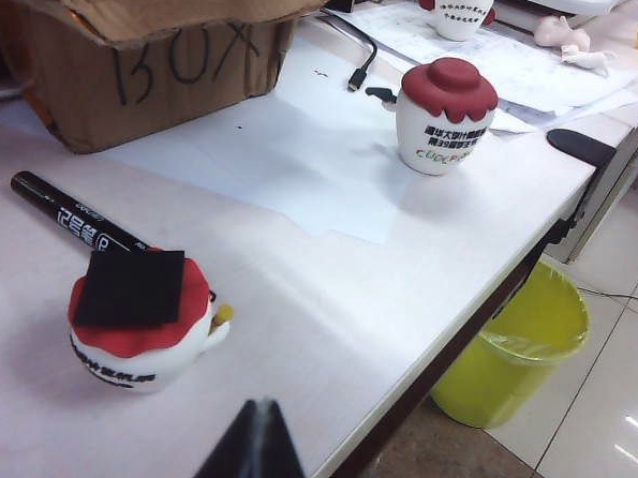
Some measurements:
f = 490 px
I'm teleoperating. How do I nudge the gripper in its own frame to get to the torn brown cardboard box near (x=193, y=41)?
Go 0.074m left, 0.026m up and 0.287m forward.
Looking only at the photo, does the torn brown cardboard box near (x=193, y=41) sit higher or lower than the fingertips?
In the photo, the torn brown cardboard box near (x=193, y=41) appears higher than the fingertips.
